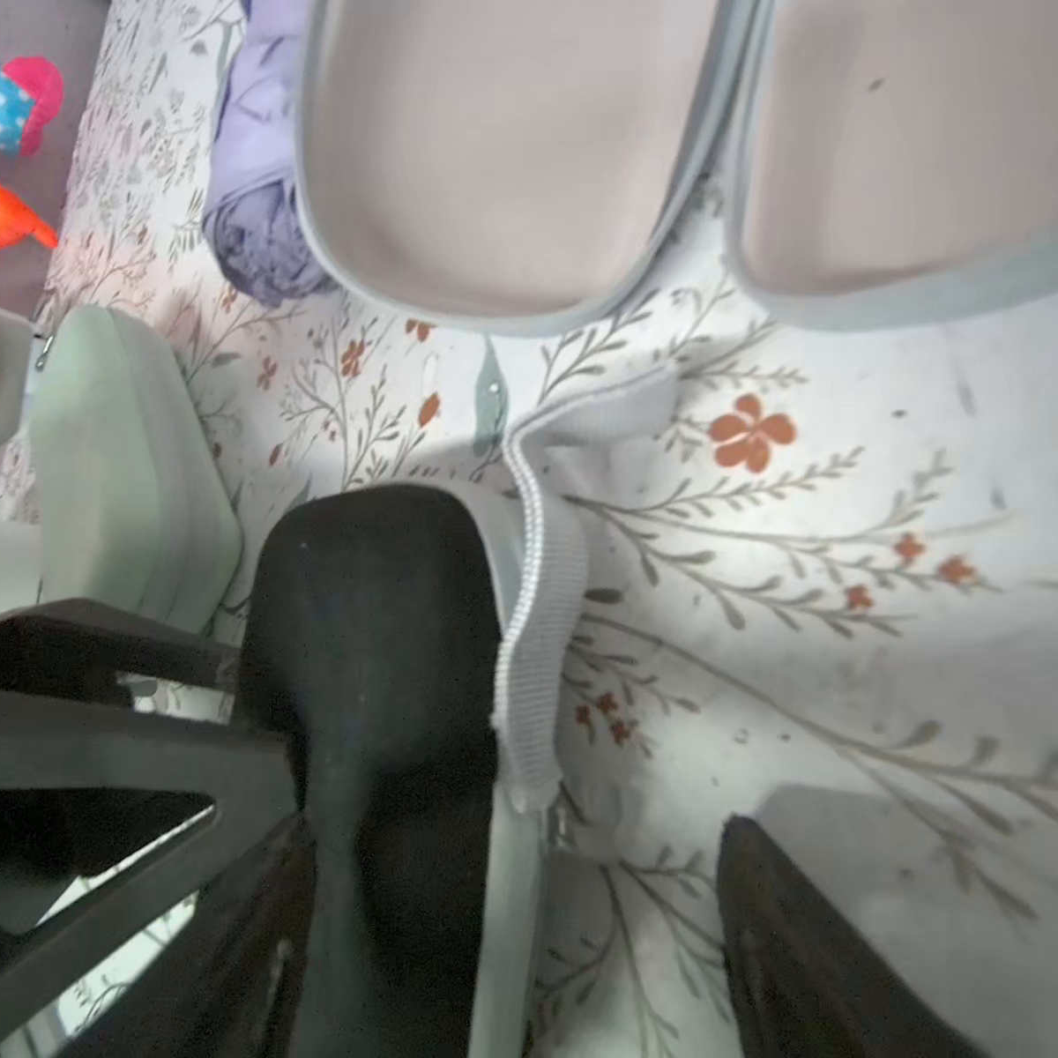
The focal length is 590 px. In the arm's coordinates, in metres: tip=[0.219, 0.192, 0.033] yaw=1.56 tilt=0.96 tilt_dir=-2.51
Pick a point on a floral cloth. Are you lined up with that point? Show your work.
Floral cloth: at (978, 619)
Going straight down, the gripper lands at: (561, 842)
Offset right in the picture ≈ 0.063 m
Offset up in the picture ≈ 0.035 m
Picture right, in the arm's axes = (cos(yaw), sin(yaw)) = (cos(1.56), sin(1.56)) = (0.011, 1.000)
Picture up, in the arm's axes = (-sin(yaw), cos(yaw)) = (-1.000, 0.011)
Move = offset right × picture right + offset up × picture up = 0.063 × (0.011, 1.000) + 0.035 × (-1.000, 0.011) = (-0.034, 0.063) m
New position = tip + move = (0.219, 0.192) + (-0.034, 0.063) = (0.185, 0.255) m
Length of the move = √((-0.034)² + 0.063²) = 0.072 m
Lined up (within 0.02 m)? 0.072 ≥ 0.02, so no
